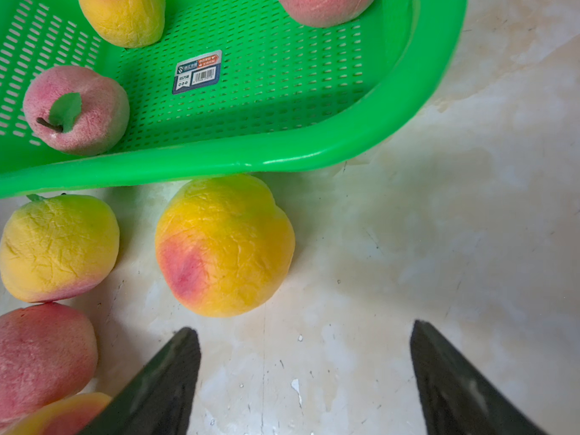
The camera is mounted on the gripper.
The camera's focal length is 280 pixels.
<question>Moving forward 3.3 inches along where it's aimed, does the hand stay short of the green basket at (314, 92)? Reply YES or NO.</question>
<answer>YES</answer>
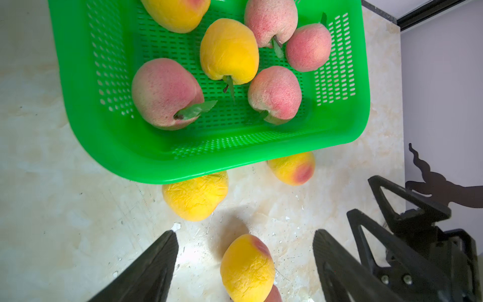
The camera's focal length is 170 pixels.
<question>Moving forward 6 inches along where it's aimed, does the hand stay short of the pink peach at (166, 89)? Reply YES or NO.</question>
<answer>NO</answer>
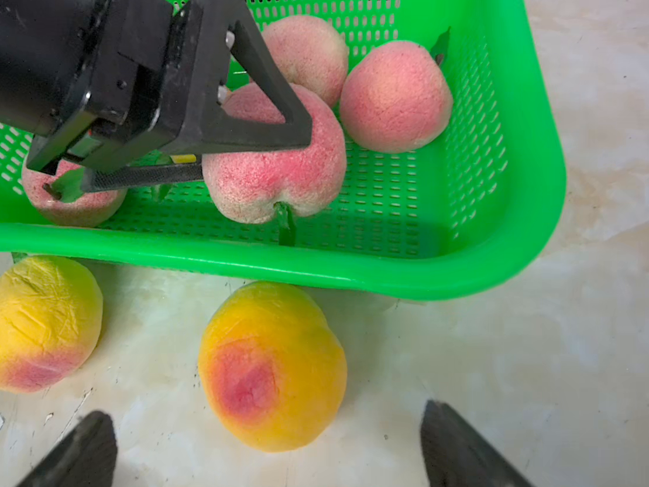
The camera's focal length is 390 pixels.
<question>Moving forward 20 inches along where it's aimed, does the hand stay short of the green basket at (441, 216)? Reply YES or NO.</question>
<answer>NO</answer>
